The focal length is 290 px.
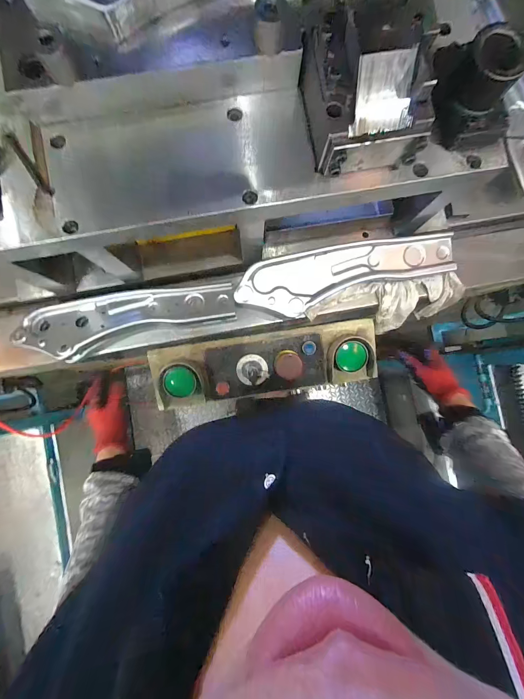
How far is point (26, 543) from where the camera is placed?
925mm

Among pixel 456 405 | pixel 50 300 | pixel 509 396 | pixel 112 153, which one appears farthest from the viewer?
pixel 509 396

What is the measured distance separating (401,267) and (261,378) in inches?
14.52

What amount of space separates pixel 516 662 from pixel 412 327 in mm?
1073

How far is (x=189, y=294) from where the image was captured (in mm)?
594

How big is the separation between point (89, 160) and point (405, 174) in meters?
0.450

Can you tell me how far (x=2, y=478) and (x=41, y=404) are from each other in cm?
29.0

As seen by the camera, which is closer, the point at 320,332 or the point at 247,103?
the point at 247,103

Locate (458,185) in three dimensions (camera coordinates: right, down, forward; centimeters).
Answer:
(44.5, -37.1, 65.5)

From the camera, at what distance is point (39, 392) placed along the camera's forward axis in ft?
3.064

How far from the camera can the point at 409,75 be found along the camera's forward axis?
1.041 feet

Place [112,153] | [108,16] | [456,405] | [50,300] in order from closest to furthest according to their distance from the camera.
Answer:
[108,16]
[112,153]
[456,405]
[50,300]

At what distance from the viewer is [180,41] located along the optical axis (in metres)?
0.372

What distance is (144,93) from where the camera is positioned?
0.393 metres

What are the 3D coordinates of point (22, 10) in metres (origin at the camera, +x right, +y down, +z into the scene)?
(-0.297, -0.421, 0.359)

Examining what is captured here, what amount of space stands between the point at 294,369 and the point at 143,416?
107.5 centimetres

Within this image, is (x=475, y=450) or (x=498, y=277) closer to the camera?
(x=475, y=450)

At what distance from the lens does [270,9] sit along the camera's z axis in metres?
0.326

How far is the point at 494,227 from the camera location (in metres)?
0.694

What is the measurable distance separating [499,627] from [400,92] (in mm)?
462

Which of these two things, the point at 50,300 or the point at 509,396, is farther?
the point at 509,396

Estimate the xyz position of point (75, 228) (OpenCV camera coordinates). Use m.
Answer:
(-0.251, -0.163, 0.390)

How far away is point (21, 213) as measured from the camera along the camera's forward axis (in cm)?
39.4
